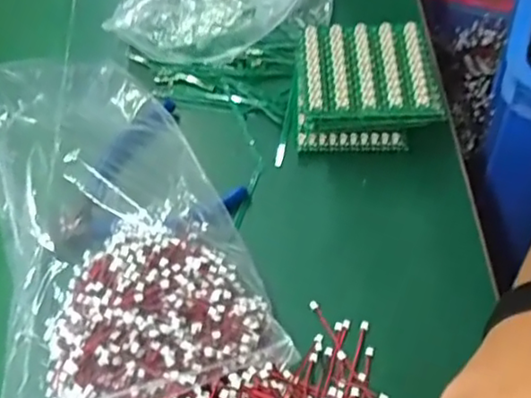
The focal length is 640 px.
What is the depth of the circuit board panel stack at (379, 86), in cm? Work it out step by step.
Opposite edges: (296, 88), (442, 89)
Actual span: about 10.5 cm
Span in the image = sqrt((442 - 296)^2 + (89 - 88)^2) = 146 px
Distance from the camera = focal length * actual span / span in the image = 640 * 10.5 / 146 = 46.0 cm
